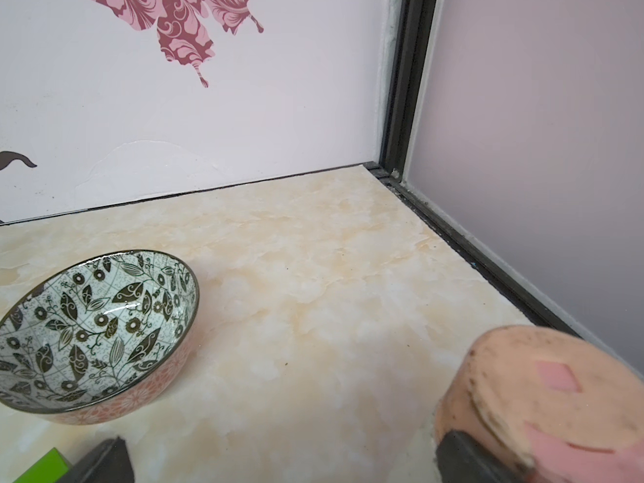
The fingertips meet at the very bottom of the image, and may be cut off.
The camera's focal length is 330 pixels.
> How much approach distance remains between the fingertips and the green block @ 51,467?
0.041 meters forward.
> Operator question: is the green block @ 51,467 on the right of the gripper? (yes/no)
no
